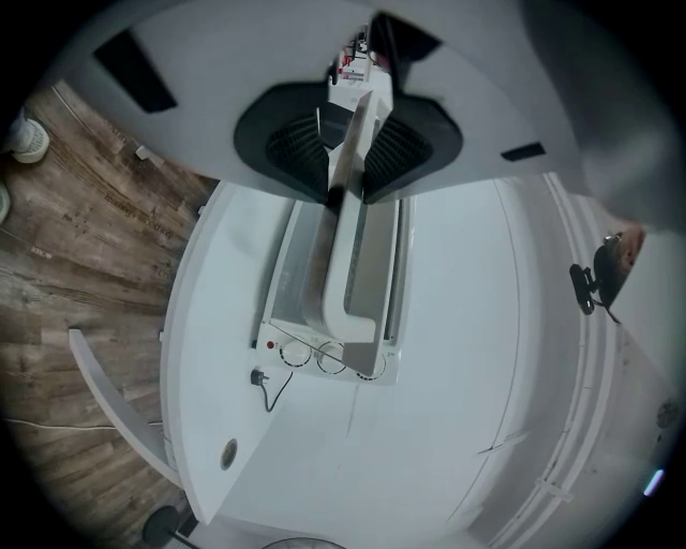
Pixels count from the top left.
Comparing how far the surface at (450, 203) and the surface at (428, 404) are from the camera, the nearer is the surface at (428, 404).
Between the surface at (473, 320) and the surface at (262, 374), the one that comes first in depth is the surface at (262, 374).
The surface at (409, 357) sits 26 inches from the camera.
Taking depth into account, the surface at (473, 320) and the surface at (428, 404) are 20 inches apart.
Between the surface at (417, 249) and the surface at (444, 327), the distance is 17 inches.
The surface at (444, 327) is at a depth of 28 inches.
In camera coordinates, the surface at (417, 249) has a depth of 32 inches.
